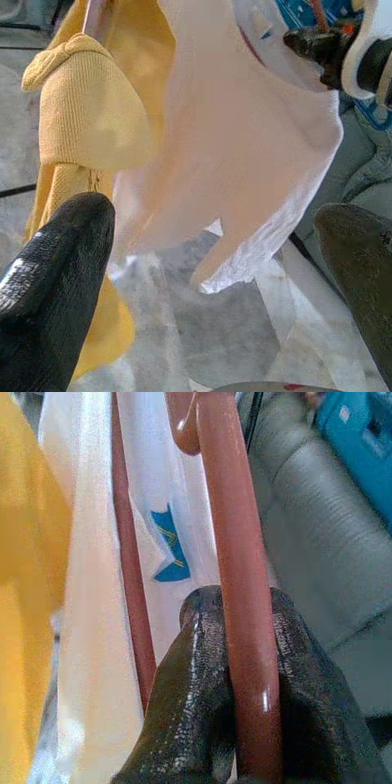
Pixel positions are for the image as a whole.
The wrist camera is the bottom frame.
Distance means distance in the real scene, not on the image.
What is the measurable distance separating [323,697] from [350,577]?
75.3cm

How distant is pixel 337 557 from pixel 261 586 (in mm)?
774

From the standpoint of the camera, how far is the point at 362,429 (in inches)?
30.96

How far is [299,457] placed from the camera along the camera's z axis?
36.97 inches

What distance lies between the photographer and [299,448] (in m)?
0.947

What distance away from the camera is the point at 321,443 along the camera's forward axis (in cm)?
90.9

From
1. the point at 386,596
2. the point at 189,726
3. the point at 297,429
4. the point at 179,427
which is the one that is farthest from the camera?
the point at 297,429

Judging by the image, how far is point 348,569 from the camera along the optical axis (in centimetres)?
74.3

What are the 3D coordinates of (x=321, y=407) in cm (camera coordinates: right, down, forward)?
(34.8, -49.7, 91.1)

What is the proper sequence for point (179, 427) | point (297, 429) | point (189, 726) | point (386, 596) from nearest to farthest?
point (189, 726), point (179, 427), point (386, 596), point (297, 429)

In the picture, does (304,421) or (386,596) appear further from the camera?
(304,421)

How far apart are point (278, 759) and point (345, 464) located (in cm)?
93.2

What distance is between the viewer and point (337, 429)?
864mm

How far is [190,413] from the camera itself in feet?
0.250

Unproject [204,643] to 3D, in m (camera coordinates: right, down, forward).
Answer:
(0.001, 0.011, 0.066)

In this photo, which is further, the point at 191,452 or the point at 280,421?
the point at 280,421

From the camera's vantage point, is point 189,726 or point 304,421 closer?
point 189,726

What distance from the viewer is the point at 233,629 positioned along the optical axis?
0.064 m

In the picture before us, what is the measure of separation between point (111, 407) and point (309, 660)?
160 millimetres

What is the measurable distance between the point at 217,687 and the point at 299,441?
1.039 m

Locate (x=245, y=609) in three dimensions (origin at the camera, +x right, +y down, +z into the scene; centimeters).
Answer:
(0.9, 0.4, 6.3)

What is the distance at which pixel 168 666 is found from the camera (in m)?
0.065
